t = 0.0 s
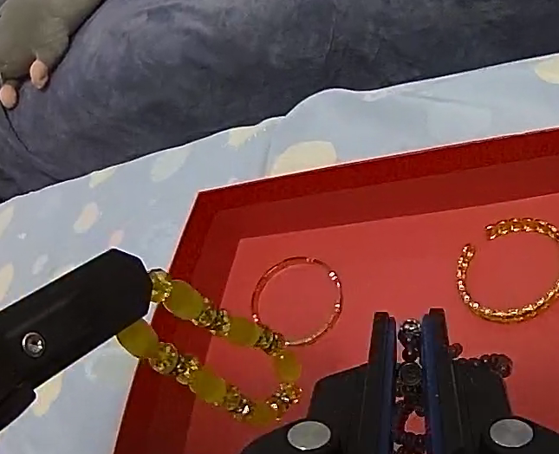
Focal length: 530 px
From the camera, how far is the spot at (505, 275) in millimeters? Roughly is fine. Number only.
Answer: 249
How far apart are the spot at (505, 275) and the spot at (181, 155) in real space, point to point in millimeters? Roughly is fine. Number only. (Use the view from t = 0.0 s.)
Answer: 319
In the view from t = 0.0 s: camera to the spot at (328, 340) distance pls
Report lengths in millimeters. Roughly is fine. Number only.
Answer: 283
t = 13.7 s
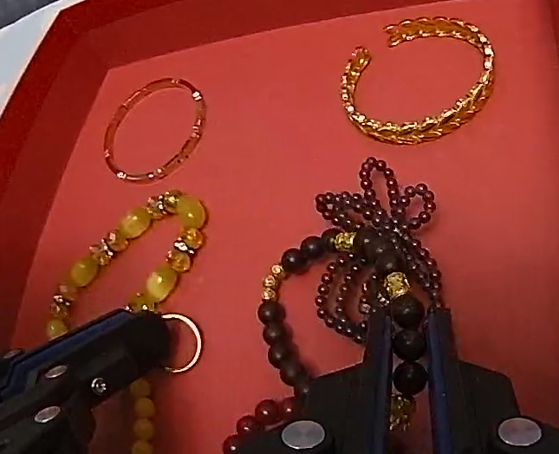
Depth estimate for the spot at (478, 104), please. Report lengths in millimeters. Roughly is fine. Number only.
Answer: 171
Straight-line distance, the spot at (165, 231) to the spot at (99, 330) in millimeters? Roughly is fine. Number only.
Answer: 59
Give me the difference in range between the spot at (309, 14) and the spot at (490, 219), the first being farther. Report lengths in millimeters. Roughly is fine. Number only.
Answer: 73
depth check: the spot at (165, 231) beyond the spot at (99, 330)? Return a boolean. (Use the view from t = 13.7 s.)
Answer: true
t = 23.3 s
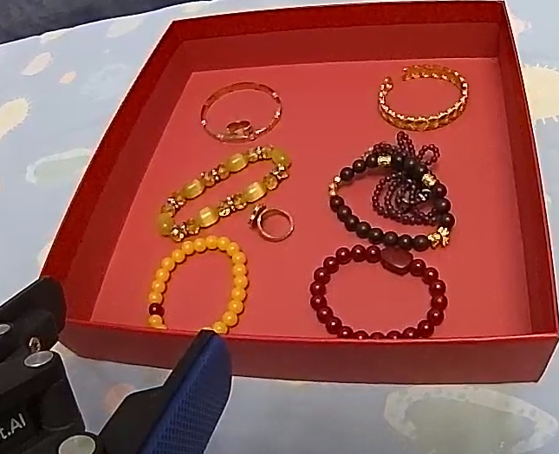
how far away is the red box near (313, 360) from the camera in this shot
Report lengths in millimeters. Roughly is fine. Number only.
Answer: 216
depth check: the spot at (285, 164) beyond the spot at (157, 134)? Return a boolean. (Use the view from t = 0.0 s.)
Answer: false
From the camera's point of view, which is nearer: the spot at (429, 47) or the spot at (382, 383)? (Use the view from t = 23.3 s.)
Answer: spot at (382, 383)
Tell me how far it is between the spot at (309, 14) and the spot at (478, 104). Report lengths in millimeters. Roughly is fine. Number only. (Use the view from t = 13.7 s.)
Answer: 96
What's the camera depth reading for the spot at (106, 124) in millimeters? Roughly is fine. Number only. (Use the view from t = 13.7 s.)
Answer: 265
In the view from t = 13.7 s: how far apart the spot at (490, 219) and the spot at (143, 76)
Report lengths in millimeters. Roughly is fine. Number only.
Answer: 195
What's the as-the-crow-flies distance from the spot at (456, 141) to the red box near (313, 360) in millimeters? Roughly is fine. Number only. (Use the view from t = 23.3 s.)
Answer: 167
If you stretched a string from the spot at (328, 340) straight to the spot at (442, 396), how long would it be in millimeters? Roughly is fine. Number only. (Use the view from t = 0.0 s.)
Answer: 197
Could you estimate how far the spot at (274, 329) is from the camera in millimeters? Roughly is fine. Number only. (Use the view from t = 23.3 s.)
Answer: 261
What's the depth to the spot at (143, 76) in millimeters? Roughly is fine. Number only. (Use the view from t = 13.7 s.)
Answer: 270
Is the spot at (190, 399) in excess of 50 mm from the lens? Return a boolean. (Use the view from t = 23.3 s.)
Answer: true
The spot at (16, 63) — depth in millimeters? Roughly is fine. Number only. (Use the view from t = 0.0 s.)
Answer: 1058
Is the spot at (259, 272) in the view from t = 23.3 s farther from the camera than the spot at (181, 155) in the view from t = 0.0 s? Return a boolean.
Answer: false
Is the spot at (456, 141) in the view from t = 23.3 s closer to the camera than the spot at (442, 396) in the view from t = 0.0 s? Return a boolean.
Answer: false
